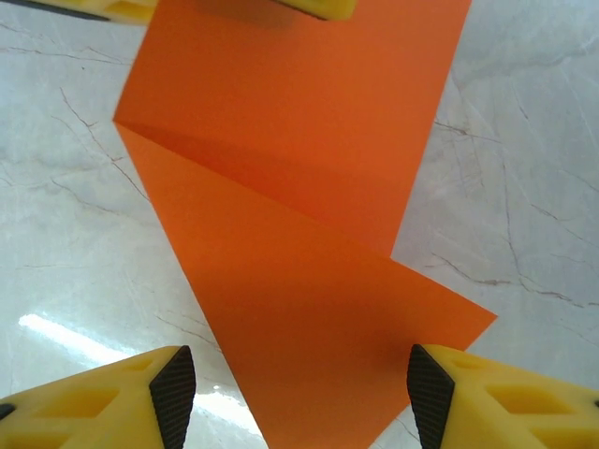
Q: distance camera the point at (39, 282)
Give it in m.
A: 0.123 m.
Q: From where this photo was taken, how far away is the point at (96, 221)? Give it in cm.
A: 12.4 cm.
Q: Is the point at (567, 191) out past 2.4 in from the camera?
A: Yes.
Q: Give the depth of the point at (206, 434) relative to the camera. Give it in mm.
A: 124 mm.
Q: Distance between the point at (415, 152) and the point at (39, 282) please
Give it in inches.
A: 5.3 in.
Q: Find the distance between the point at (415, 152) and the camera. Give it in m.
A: 0.126 m.
